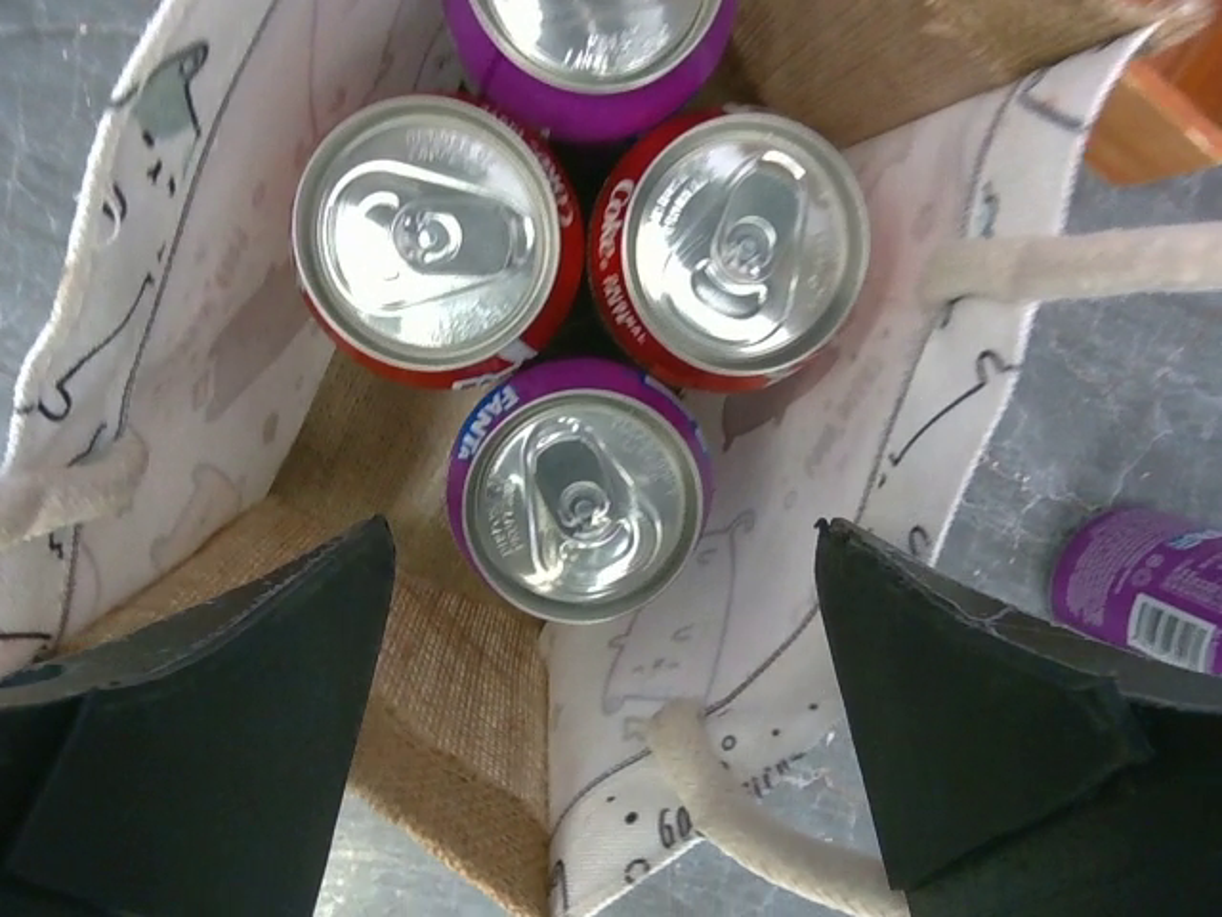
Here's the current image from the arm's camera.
Q: How about the purple soda can located at (579, 488), does it exceed 10 cm across? Write 1 for yes and 0 for no.
A: 0
Q: What's the range from the camera to the purple Fanta can located at (1138, 574)? Roughly is fine. Tell me briefly.
A: About 26 cm from the camera.
Q: Grasp planning: width of the Coke can located at (440, 234)? Roughly is fine. Tell me briefly.
A: Just about 6 cm.
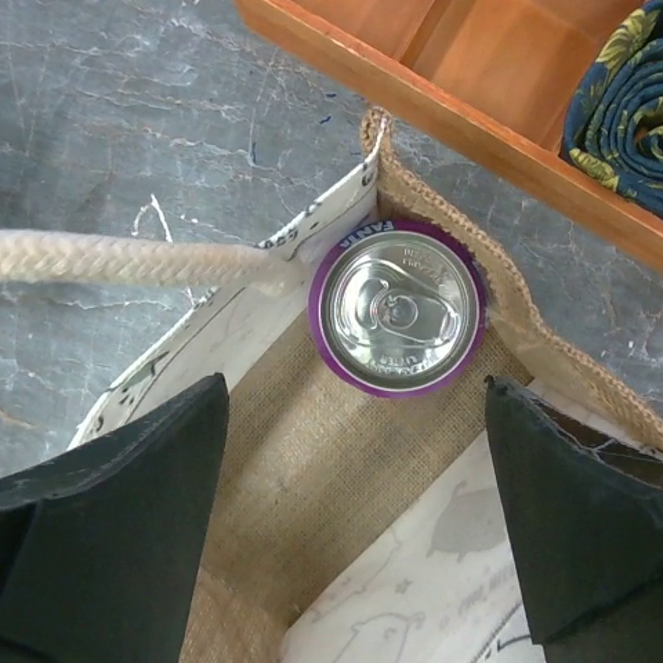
Q: What's the range from the camera to the purple soda can? Roughly is fine. Tell me briefly.
A: About 18 cm from the camera.
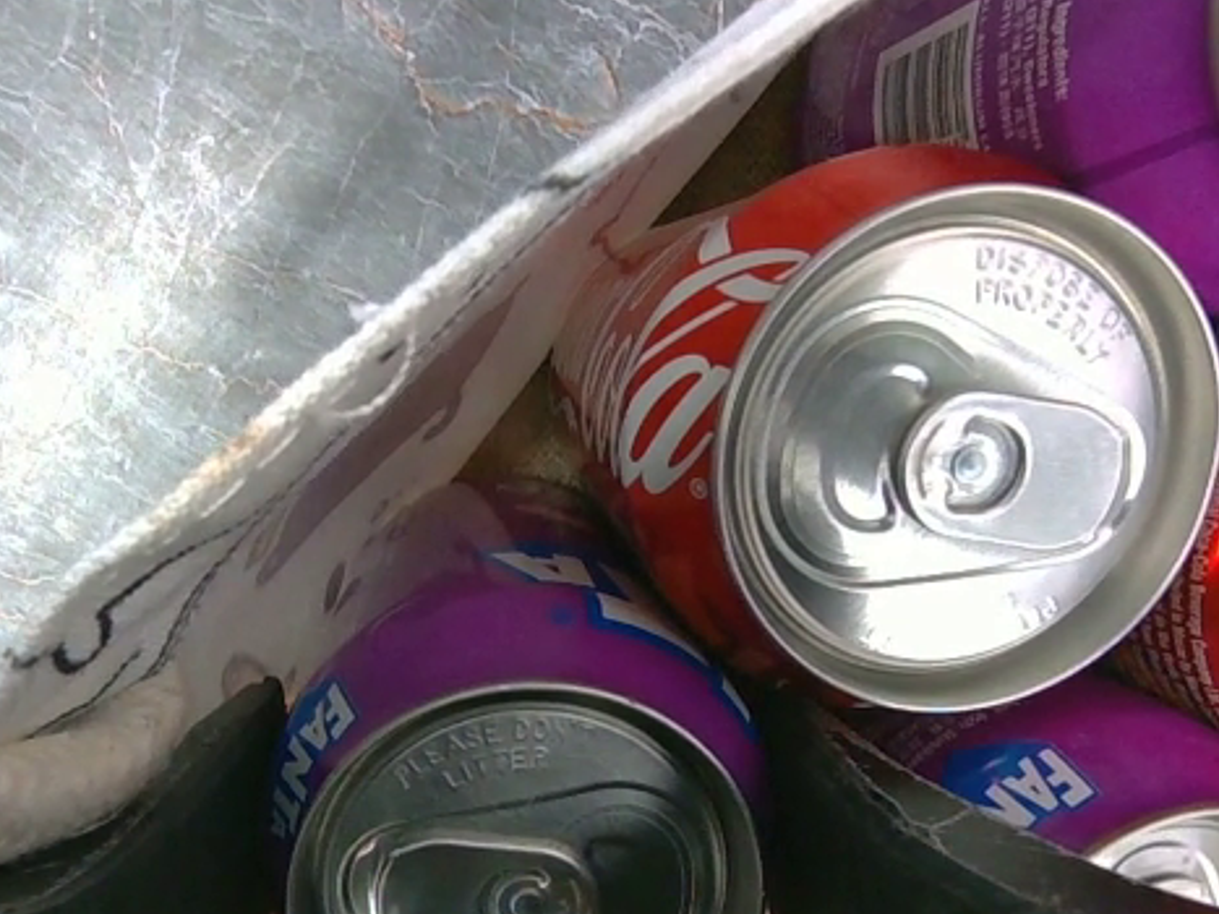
Q: What's the range from the camera to the purple soda can located at (1194, 100)? Roughly is fine. Tell me briefly.
A: About 10 cm from the camera.
